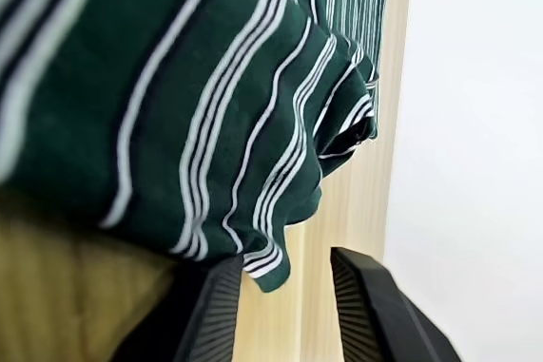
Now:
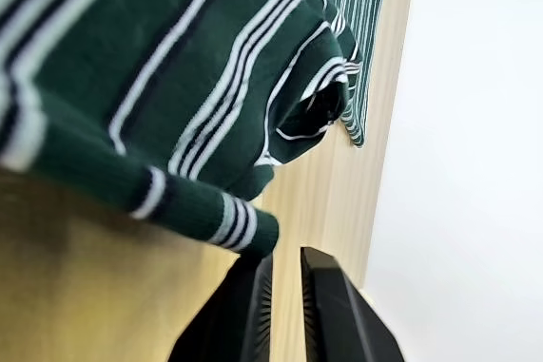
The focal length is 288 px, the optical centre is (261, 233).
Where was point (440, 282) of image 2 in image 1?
[446, 254]
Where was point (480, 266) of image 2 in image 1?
[483, 236]
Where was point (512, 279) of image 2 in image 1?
[514, 246]
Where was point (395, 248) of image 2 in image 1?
[399, 225]
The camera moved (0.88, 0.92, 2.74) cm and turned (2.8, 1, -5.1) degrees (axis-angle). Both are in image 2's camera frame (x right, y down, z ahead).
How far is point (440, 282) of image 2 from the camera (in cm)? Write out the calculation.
In image 1: (446, 254)
Lens distortion: small
With the camera's turn undone = (446, 254) rotated by (-2.8, -1, 5.1) degrees = (437, 284)
Parallax in x = 437 - 440 = -3 px, too small to triangulate
Estimated depth ≈ 60.9 cm
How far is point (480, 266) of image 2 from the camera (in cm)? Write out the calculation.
In image 1: (483, 236)
Lens distortion: small
With the camera's turn undone = (483, 236) rotated by (-2.8, -1, 5.1) degrees = (474, 269)
Parallax in x = 474 - 480 = -6 px, too small to triangulate
Estimated depth ≈ 57.4 cm
